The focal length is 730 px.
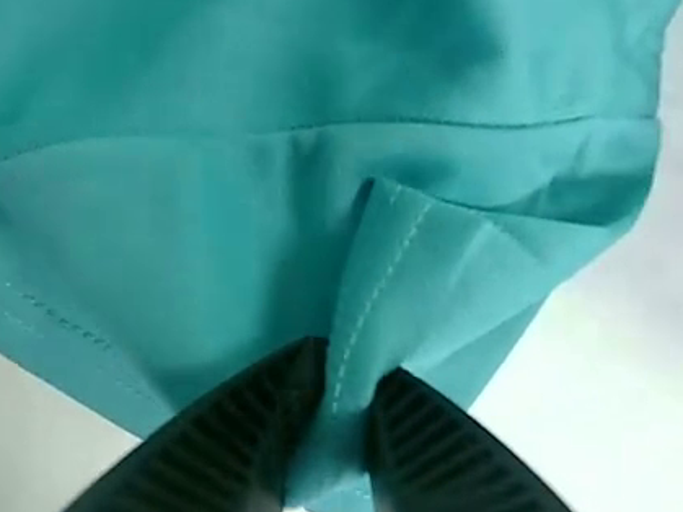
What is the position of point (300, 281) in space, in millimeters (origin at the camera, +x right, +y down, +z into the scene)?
(-8, 5, 154)

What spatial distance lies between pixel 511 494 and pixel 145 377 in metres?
0.096

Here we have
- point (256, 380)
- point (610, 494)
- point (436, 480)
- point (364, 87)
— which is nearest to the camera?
point (436, 480)

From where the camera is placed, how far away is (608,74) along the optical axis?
0.141 meters

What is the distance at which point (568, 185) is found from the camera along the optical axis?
0.146 m

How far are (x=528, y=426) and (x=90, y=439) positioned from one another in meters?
0.104

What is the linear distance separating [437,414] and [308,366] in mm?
25

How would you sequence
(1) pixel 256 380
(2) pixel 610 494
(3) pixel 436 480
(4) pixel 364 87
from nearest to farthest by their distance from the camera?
(3) pixel 436 480 → (1) pixel 256 380 → (4) pixel 364 87 → (2) pixel 610 494

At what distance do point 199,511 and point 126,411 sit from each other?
85mm

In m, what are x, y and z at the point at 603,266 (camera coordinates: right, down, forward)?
(0.059, 0.002, 0.162)

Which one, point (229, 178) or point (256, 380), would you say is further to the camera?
point (229, 178)

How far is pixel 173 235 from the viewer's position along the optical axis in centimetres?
15.4

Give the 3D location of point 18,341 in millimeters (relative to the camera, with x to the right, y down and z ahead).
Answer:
(-72, 19, 169)

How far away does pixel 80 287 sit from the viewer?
158 mm

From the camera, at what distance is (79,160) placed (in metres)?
0.151

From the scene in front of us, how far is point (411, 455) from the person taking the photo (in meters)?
0.104

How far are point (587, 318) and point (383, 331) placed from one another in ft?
0.196

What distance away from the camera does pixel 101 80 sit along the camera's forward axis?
0.494ft

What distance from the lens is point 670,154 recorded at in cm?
15.6

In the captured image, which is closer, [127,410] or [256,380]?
[256,380]

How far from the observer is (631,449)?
0.173 meters
